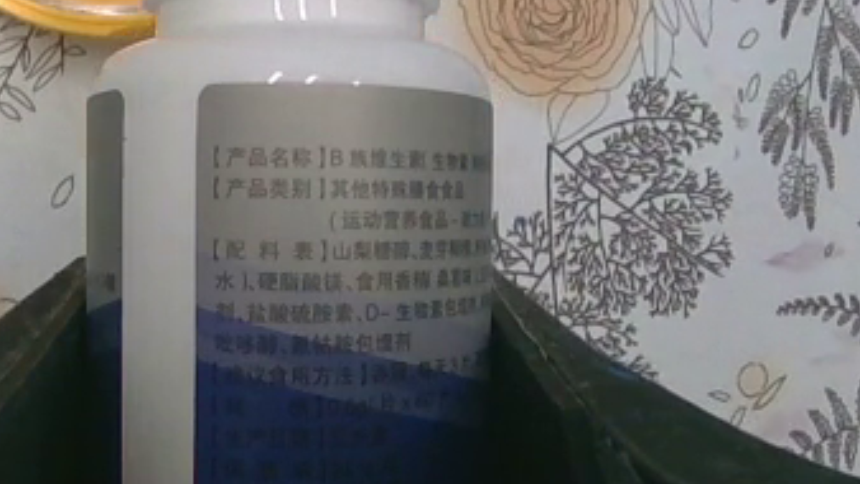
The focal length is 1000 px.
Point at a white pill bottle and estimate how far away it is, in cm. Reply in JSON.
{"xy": [288, 151], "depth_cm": 10.2}
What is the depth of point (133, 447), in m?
0.107
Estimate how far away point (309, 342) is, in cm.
10.2
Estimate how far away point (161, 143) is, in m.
0.106
